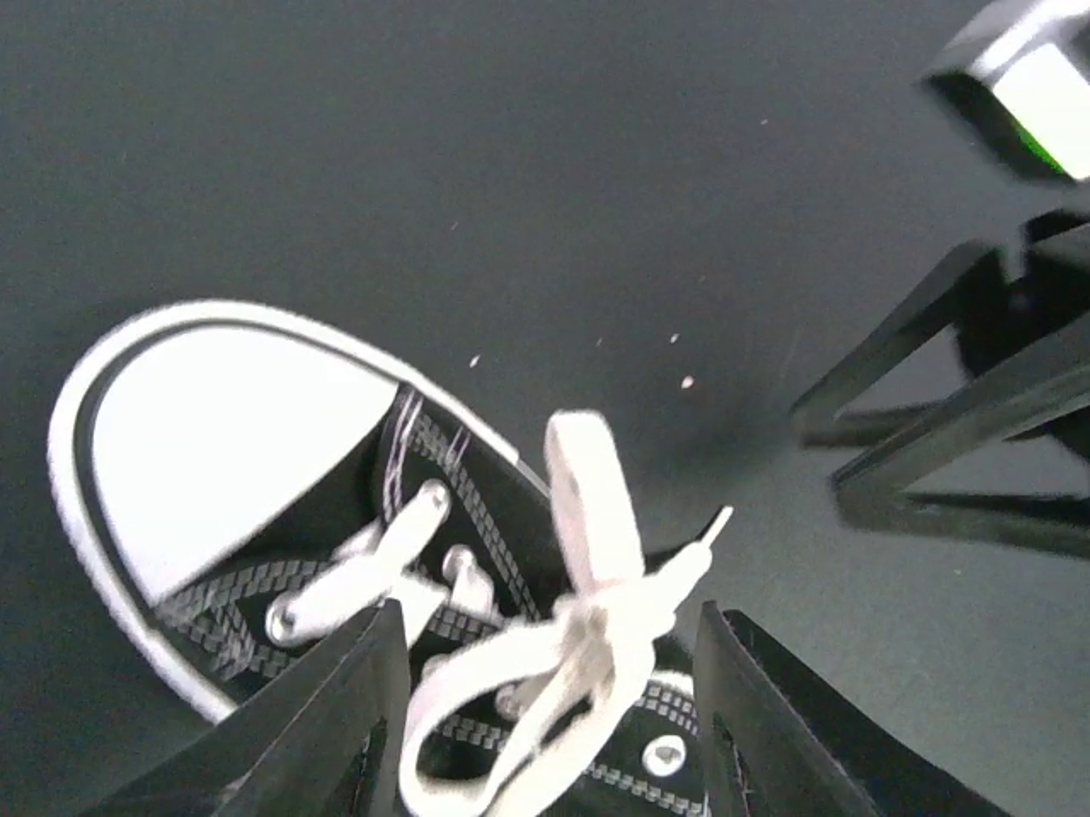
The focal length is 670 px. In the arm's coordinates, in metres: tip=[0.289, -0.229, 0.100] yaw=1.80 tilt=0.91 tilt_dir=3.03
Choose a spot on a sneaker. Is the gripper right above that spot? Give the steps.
Sneaker: pixel (263, 480)
Spot straight below the gripper: (458, 656)
Error right in the picture ≈ -0.042 m
Error up in the picture ≈ 0.035 m
Picture right, in the arm's axes = (cos(yaw), sin(yaw)) = (cos(1.80), sin(1.80)) = (-0.227, 0.974)
Picture up, in the arm's axes = (-sin(yaw), cos(yaw)) = (-0.974, -0.227)
Move = error right × picture right + error up × picture up = -0.042 × (-0.227, 0.974) + 0.035 × (-0.974, -0.227) = (-0.025, -0.049) m
New position = tip + move = (0.289, -0.229) + (-0.025, -0.049) = (0.264, -0.278) m
Length of the move = √((-0.025)² + (-0.049)²) = 0.055 m
Lined up (within 0.02 m)? 0.055 ≥ 0.02, so no
